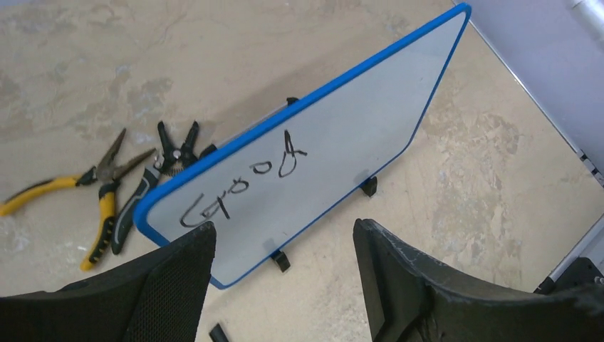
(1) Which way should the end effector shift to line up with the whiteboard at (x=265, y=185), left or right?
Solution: Left.
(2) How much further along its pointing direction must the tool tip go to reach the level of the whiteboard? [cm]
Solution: 6.5 centimetres.
